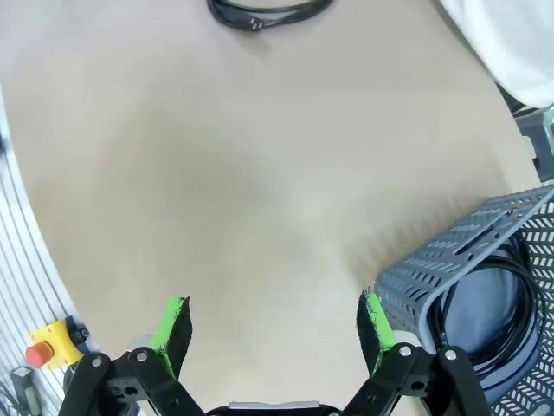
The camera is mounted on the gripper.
Input: Tell me: the surface at (460, 373) or the surface at (467, 229), which is nearer the camera?
Output: The surface at (460, 373)
Input: What's the z-distance of the surface at (276, 252) from the camera (mm)?
Output: Roughly 308 mm
Input: The surface at (467, 229) and the surface at (83, 217): distance (mm)?
Output: Roughly 400 mm
Input: i need the depth for the surface at (293, 141)
Report lengths in mm.
Output: Roughly 309 mm
